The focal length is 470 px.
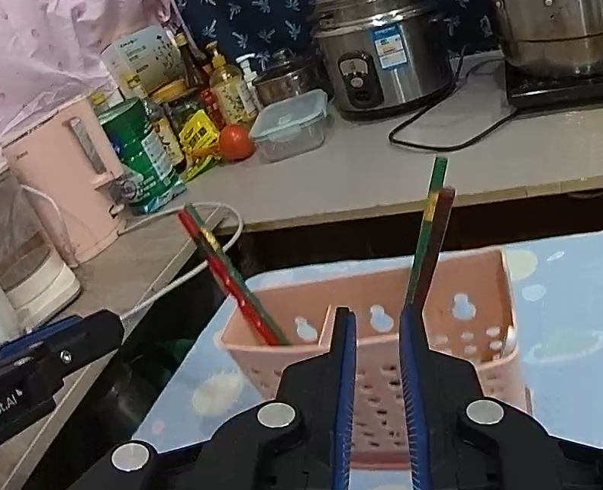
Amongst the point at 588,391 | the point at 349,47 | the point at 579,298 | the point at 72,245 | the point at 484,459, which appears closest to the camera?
the point at 484,459

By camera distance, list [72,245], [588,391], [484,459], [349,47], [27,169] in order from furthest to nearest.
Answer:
[349,47]
[72,245]
[27,169]
[588,391]
[484,459]

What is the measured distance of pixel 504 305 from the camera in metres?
0.283

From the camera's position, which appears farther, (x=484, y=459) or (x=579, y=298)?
(x=579, y=298)

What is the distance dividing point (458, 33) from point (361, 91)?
0.378m

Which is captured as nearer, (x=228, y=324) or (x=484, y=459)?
(x=484, y=459)

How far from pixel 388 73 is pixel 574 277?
52.8 cm

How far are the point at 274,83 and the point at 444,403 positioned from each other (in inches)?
40.87

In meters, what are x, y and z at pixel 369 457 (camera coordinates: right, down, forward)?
(0.047, 0.164, 0.335)

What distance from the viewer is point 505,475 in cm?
6.0

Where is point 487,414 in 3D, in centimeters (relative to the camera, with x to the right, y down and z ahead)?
(3.1, 3.0, 7.4)

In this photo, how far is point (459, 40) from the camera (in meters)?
1.002

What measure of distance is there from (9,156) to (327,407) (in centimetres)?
76.9

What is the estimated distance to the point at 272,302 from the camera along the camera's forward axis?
34.6 centimetres

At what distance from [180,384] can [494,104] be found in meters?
0.659

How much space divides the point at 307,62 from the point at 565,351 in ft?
2.922

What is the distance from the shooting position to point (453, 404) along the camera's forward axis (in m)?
0.083

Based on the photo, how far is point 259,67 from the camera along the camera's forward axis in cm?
121.5

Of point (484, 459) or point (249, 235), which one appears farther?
point (249, 235)

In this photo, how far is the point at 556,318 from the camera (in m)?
0.377

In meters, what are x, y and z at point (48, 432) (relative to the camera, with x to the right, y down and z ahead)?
(-0.275, 0.201, 0.424)

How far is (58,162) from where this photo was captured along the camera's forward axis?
693 millimetres

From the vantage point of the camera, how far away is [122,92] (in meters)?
1.086
